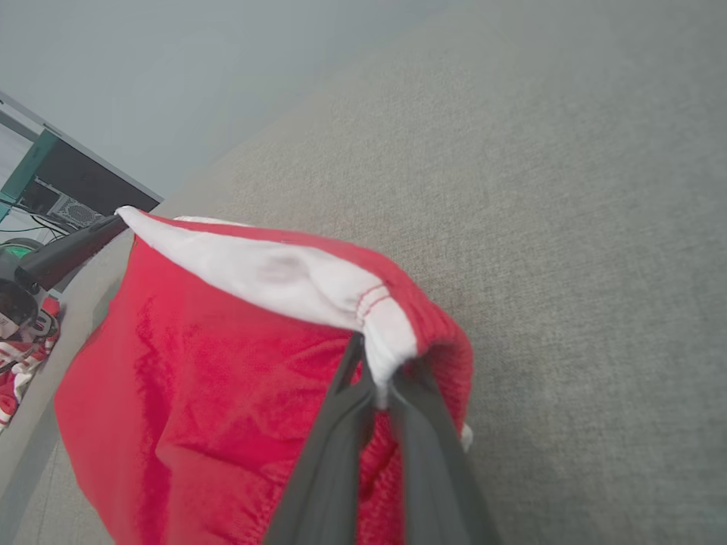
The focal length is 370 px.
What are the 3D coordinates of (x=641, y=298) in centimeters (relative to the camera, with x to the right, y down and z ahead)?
(7.7, 0.7, 10.1)

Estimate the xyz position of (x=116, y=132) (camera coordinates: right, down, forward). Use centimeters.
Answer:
(-46.8, -26.5, 71.6)

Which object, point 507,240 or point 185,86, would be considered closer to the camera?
point 507,240

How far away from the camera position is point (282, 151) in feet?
0.95

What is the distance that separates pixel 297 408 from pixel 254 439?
0.02 m

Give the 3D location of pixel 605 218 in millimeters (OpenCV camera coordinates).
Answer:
(78, -17, 117)

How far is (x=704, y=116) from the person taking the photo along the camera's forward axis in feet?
0.38

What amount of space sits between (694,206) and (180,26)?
67.1 centimetres

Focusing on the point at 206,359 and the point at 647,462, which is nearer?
the point at 647,462

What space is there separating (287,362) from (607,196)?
13.0 cm

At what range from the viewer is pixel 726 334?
3.42 inches

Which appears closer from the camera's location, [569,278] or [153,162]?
[569,278]

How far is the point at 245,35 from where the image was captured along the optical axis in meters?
0.56

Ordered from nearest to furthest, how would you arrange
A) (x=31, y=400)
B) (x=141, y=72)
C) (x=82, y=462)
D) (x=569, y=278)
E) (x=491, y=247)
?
(x=569, y=278), (x=491, y=247), (x=82, y=462), (x=31, y=400), (x=141, y=72)

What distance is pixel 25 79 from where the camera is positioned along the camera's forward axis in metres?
0.63

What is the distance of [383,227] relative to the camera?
0.17 m

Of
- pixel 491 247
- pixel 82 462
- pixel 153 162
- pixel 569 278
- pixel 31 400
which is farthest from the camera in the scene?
pixel 153 162

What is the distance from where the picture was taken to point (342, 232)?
19.0 centimetres

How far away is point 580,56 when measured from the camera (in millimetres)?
159

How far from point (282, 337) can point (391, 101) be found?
6.32 inches

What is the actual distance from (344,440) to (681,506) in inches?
3.10

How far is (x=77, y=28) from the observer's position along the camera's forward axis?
56.1 centimetres

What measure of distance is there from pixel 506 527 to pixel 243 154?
334mm
